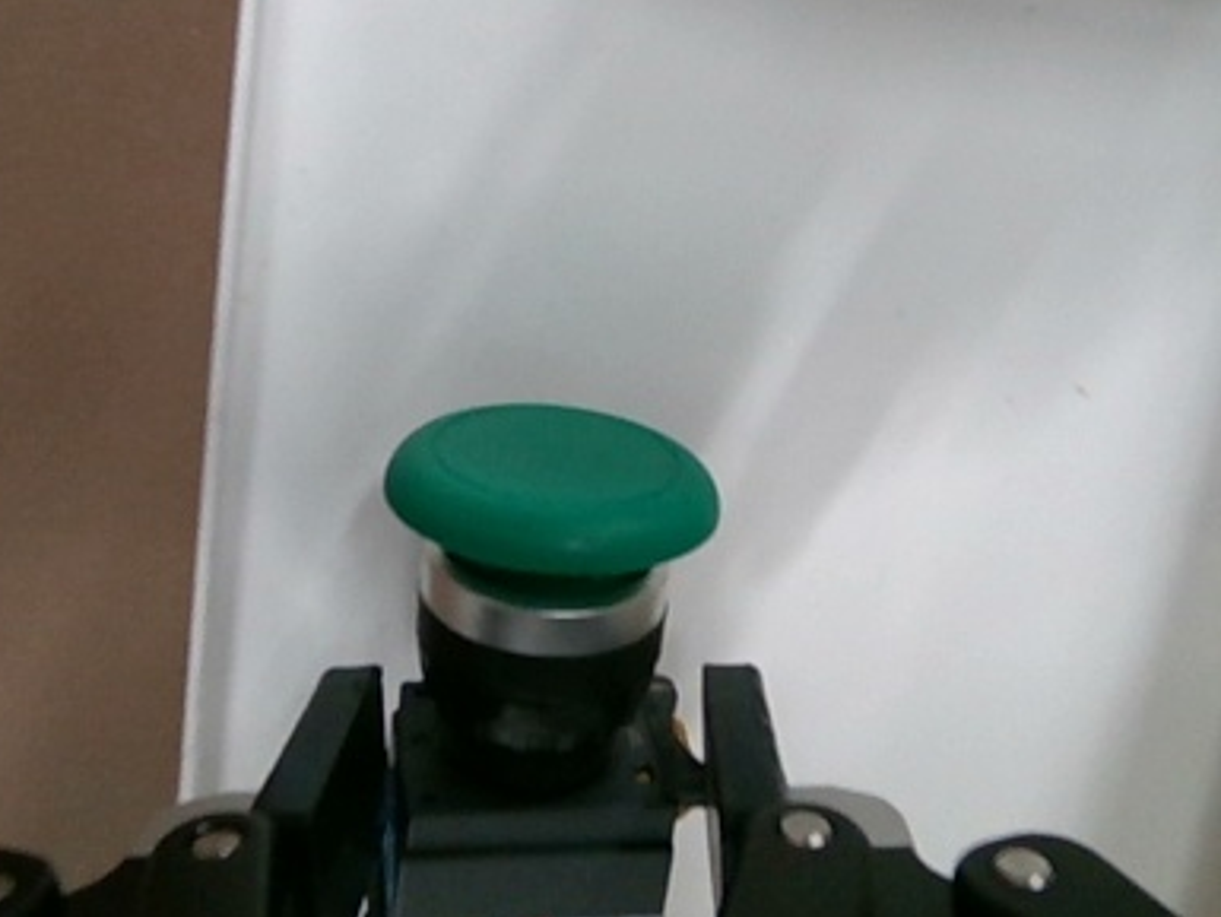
How big is the domed glossy green button at pixel (537, 490) along its longest side?
A. 0.036 metres
B. 0.072 metres

A.

